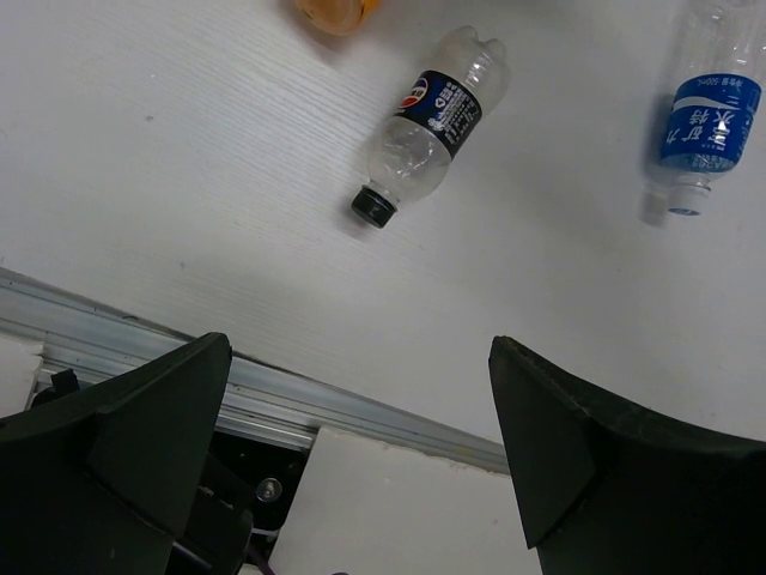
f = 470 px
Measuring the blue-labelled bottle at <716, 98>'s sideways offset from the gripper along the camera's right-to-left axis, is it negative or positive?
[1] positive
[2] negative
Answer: 2
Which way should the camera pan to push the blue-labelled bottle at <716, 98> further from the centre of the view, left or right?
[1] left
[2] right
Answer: 1
